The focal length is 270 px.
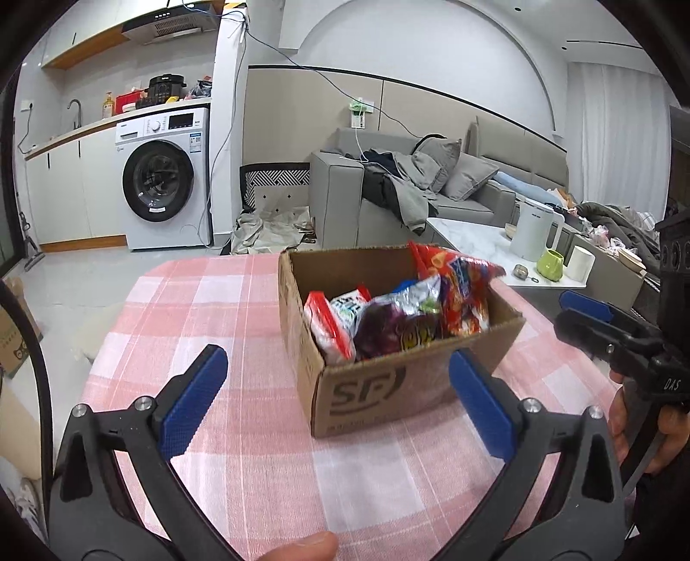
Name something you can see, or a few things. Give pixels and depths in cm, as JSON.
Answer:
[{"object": "big red bag", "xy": [462, 293], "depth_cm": 24.0}, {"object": "open cardboard box", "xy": [362, 389], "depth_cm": 20.4}, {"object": "pink checked tablecloth", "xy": [194, 310], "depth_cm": 41.9}, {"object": "grey sofa", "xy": [338, 205], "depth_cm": 175.7}, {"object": "white coffee table", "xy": [474, 246], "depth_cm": 114.3}, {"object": "kettle", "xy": [532, 233], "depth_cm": 101.7}]

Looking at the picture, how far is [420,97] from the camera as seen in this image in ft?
6.91

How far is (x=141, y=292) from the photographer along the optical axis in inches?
17.18

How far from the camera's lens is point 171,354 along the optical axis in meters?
0.32

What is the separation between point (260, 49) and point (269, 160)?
1.07 m

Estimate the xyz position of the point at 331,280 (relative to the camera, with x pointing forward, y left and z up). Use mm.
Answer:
(353, 8, -13)

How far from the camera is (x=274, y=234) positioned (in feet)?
6.88

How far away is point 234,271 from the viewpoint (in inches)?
21.55

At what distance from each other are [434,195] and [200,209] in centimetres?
179.5

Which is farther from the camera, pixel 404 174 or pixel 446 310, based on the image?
pixel 404 174

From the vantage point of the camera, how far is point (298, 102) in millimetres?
1980

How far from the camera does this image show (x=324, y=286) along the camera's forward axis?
0.35 metres

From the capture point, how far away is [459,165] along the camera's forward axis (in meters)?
2.05

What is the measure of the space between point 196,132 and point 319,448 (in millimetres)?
1919

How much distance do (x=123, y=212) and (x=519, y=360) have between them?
2.40 m

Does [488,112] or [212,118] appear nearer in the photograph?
[212,118]

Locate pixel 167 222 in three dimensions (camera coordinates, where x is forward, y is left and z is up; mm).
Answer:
(1719, 1308, 375)

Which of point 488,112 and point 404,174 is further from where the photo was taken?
point 488,112
